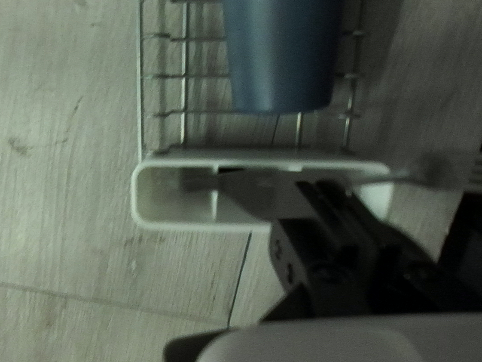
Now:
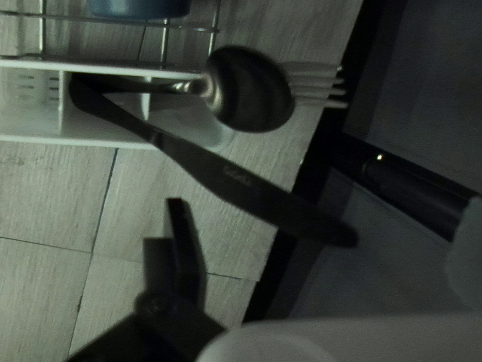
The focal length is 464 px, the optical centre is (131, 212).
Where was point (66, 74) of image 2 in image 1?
[219, 168]
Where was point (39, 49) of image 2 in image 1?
[180, 140]
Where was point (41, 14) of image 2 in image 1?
[183, 110]
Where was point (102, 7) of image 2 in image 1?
[247, 105]
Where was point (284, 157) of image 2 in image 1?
[428, 227]
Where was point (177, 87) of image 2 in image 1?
[330, 176]
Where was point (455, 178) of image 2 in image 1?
out of view
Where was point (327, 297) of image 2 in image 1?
out of view
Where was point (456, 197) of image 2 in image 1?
out of view
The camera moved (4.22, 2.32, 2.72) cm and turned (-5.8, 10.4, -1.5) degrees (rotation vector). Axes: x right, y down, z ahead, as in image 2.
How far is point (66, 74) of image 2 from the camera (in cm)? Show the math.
Same point in image 1: (219, 168)
Lens distortion: small
Without the rotation = (219, 168) rotated by (5.8, -10.4, 1.5) degrees = (136, 122)
Shift in x = 136 − 66 = 70 px
Pixels from centre = 136 − 131 = 5 px
Depth = (focal length × move right − pixels from centre × move ahead) ÷ shift = (464 × 4.22 − 5 × 2.72) ÷ 70 = (1958.08 − 13.6) ÷ 70 = 1944.48 ÷ 70 = 27.8 cm
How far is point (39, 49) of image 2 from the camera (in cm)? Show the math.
Same point in image 1: (180, 140)
Lens distortion: small
Without the rotation = (180, 140) rotated by (5.8, -10.4, 1.5) degrees = (98, 91)
Shift in x = 98 − 39 = 59 px
Pixels from centre = 98 − 131 = -33 px
Depth = (focal length × move right − pixels from centre × move ahead) ÷ shift = (464 × 4.22 − (-33) × 2.72) ÷ 59 = (1958.08 − (-89.76)) ÷ 59 = 2047.84 ÷ 59 = 34.7 cm
